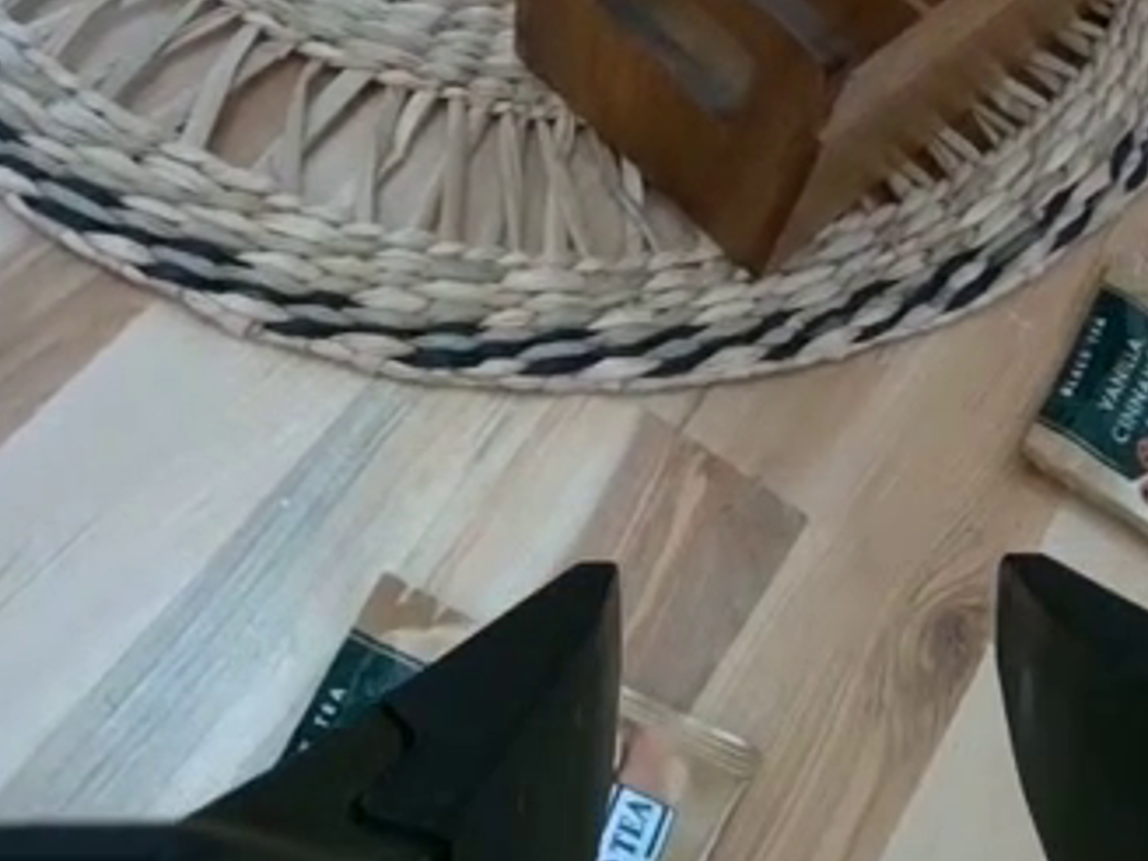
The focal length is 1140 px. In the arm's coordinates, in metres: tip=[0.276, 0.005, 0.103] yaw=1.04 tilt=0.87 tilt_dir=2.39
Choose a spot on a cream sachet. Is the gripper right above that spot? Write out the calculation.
Cream sachet: at (635, 824)
Spot straight below the gripper: (628, 798)
Offset right in the picture ≈ 0.001 m
Offset up in the picture ≈ -0.004 m
Picture right, in the arm's axes = (cos(yaw), sin(yaw)) = (cos(1.04), sin(1.04)) = (0.506, 0.862)
Picture up, in the arm's axes = (-sin(yaw), cos(yaw)) = (-0.862, 0.506)
Move = offset right × picture right + offset up × picture up = 0.001 × (0.506, 0.862) + (-0.004) × (-0.862, 0.506) = (0.004, -0.001) m
Target = tip + move = (0.276, 0.005) + (0.004, -0.001) = (0.280, 0.004) m
Length of the move = √(0.004² + (-0.001)²) = 0.004 m
Lined up (within 0.02 m)? 0.004 < 0.02, so yes
